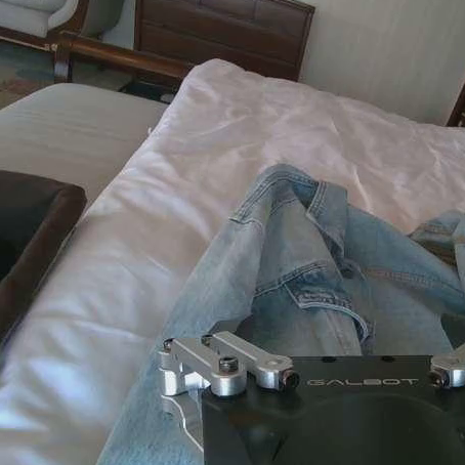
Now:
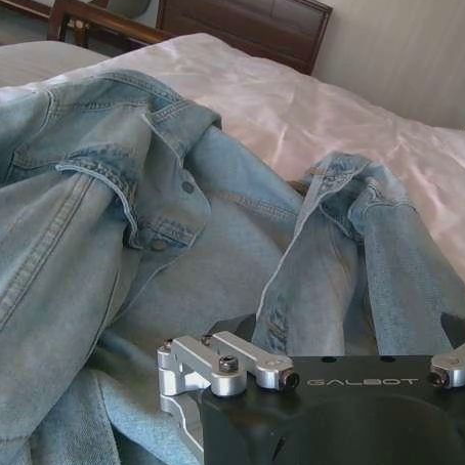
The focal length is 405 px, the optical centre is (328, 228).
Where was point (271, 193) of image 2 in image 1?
[420, 266]
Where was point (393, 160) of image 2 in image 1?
[447, 182]
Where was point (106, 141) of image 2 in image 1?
[310, 260]
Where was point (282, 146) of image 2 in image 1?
[365, 193]
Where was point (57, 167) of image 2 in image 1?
[306, 308]
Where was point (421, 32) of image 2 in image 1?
[400, 22]
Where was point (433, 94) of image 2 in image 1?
[416, 83]
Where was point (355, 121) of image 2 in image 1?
[392, 140]
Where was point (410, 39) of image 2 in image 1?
[390, 30]
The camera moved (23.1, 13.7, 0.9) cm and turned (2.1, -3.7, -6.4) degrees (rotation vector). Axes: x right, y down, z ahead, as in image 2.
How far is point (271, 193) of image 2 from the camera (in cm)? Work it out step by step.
In image 1: (420, 266)
Lens distortion: small
Corrected for the turn = (420, 266) rotated by (-2.1, 3.7, 6.4) degrees = (443, 294)
Shift in x = 443 − 271 = 172 px
Pixels from centre = 443 − 328 = 115 px
Depth = (focal length × move right − pixels from centre × move ahead) ÷ shift = (405 × 23.1 − 115 × 0.9) ÷ 172 = (9355.5 − 103.5) ÷ 172 = 9252 ÷ 172 = 53.8 cm
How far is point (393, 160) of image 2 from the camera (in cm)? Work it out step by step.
In image 1: (447, 182)
Lens distortion: small
Corrected for the turn = (447, 182) rotated by (-2.1, 3.7, 6.4) degrees = (479, 211)
Shift in x = 479 − 393 = 86 px
Pixels from centre = 479 − 328 = 151 px
Depth = (focal length × move right − pixels from centre × move ahead) ÷ shift = (405 × 23.1 − 151 × 0.9) ÷ 86 = (9355.5 − 135.9) ÷ 86 = 9219.6 ÷ 86 = 107.2 cm
